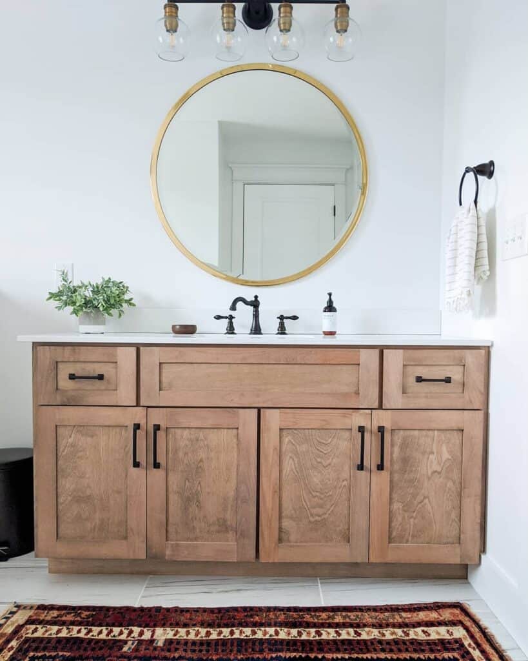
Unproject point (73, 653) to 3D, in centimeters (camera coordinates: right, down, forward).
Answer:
(-55, 93, 145)

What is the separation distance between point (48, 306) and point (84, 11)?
4.43ft

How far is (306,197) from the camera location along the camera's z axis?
2291 millimetres

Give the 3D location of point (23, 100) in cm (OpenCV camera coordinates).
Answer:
(-110, -105, 229)

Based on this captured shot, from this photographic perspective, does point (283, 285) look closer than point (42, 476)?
No

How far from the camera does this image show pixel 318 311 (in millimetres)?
2301

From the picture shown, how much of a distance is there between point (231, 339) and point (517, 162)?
1110 mm

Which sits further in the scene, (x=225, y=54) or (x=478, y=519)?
(x=225, y=54)

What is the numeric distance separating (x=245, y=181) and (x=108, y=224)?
664mm

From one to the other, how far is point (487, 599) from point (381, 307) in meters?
1.21

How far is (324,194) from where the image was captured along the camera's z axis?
230 centimetres

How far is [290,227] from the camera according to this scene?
2293 mm

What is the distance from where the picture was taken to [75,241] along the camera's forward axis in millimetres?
2311

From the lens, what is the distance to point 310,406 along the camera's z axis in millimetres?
1789

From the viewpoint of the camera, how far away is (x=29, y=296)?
2314 mm

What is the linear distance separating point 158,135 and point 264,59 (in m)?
0.59

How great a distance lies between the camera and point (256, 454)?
1.79m

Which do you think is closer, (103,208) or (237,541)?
(237,541)

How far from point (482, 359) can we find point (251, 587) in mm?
1172

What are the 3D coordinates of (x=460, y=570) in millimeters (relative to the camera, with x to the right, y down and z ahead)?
(738, 899, 1878)

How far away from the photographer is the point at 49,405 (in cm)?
180
